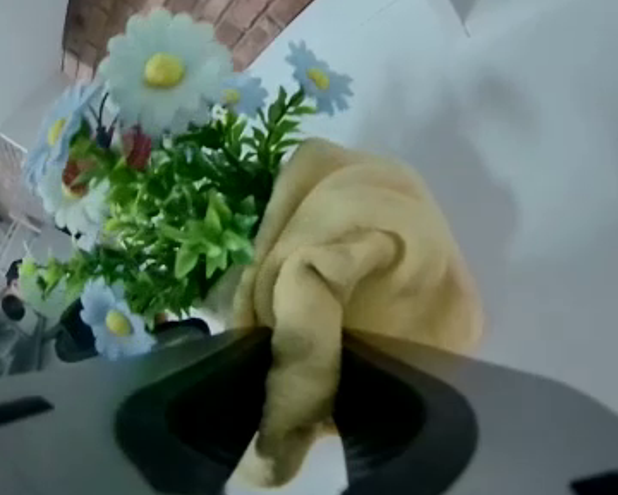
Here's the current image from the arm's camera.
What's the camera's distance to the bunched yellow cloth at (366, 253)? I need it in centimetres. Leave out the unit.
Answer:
10.4
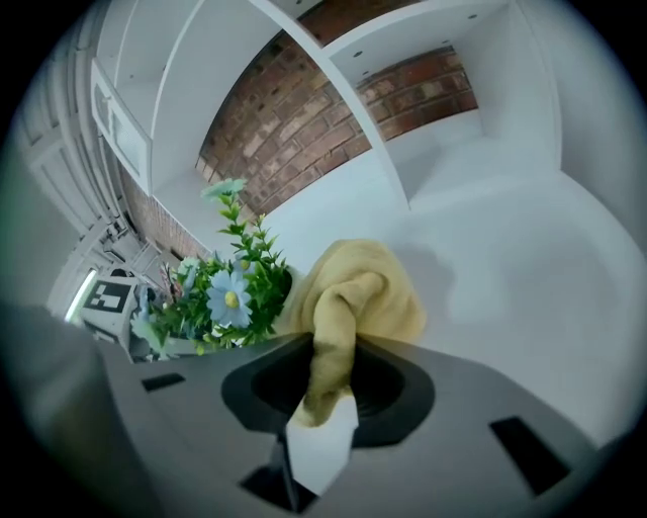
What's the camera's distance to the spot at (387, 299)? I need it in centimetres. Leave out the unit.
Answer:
11.1
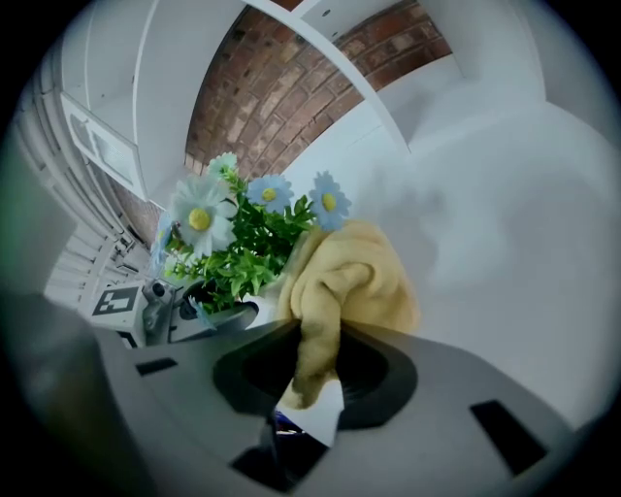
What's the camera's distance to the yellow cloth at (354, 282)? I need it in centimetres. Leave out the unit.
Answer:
10.1
